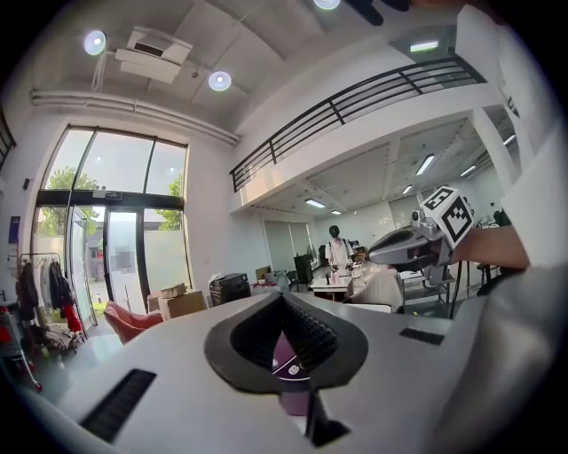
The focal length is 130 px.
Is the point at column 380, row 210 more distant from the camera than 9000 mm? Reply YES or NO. NO
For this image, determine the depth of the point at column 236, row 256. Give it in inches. 134.1 in.
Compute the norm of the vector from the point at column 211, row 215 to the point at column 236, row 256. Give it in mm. About 1254 mm.
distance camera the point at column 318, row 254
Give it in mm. The camera is 6328 mm from the point at column 318, row 254.
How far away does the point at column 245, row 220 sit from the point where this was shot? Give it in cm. Close to 393.2 cm.
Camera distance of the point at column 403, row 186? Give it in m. Estimated at 4.035 m.
